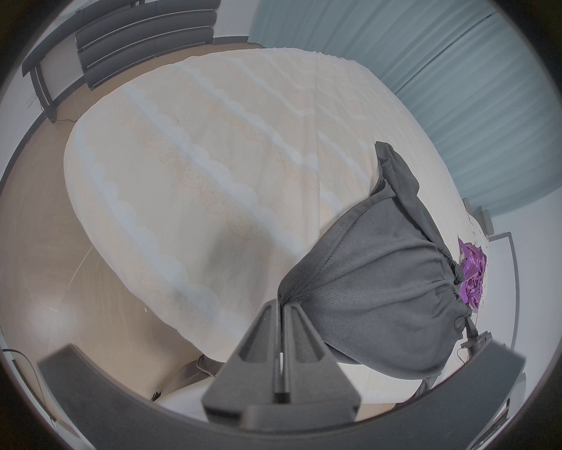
(1) How far from the spot at pixel column 372, row 148 is the spot at pixel column 373, row 153, in millimetres? Digits only.
Solution: 14
(2) Depth of the spot at pixel column 189, row 230 from the viewer, in millimetres? Digits only.
Solution: 98
(3) Compute the norm of the vector from the spot at pixel column 189, row 230 to the spot at pixel column 319, row 216. Give it in millimetres. Digits only.
Solution: 107
(4) What's the range from the camera to the spot at pixel column 319, row 216, in millimetres? Digits only.
Solution: 136
(5) What's the depth to the spot at pixel column 373, row 153, in millimetres? Digits only.
Solution: 212
(6) How much distance separates the camera from the spot at pixel column 169, row 157, in millimetres? Digits only.
Solution: 102
(7) Quick one: depth of the spot at pixel column 305, row 151, in millimetres? Digits only.
Solution: 156
